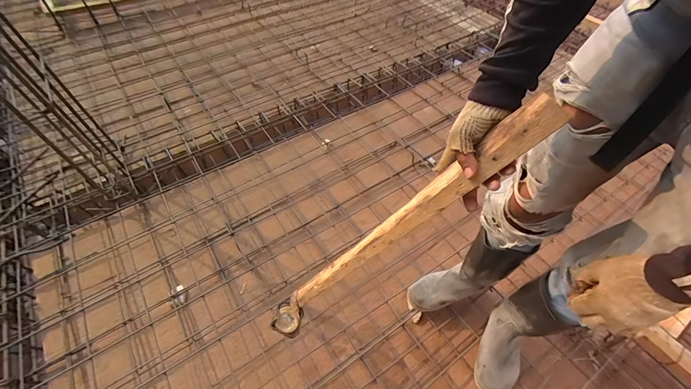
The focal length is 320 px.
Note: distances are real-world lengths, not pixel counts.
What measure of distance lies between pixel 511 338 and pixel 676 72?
2.323 feet

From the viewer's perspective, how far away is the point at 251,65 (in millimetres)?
2027

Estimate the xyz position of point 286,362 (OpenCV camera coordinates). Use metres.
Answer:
(-0.179, 0.514, 0.979)

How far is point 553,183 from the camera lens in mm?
552

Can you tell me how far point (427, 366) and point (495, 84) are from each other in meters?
0.83

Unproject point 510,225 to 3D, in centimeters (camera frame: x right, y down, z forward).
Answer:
(33.9, 6.3, 65.7)

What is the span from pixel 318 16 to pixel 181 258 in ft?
6.88

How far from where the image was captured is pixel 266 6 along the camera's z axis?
251.3 centimetres

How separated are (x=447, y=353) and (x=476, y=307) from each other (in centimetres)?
23.4

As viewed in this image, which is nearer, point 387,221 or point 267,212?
point 387,221

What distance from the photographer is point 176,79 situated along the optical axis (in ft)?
6.19

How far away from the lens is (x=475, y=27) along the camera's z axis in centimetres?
237.4

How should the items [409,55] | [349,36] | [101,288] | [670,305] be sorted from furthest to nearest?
[349,36] > [409,55] > [101,288] > [670,305]

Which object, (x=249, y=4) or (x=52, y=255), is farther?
(x=249, y=4)

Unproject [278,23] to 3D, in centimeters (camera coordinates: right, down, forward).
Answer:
(-49.5, -125.7, 234.9)

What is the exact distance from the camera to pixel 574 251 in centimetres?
60.2

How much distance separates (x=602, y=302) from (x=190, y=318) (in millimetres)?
1091

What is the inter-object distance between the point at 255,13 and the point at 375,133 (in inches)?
62.85

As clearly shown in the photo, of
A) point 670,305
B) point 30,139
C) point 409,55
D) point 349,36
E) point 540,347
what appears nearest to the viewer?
point 670,305

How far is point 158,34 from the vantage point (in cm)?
217.2

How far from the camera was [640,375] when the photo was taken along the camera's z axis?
0.94 meters

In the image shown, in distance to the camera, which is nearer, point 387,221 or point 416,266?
point 387,221

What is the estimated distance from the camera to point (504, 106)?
46.8 cm
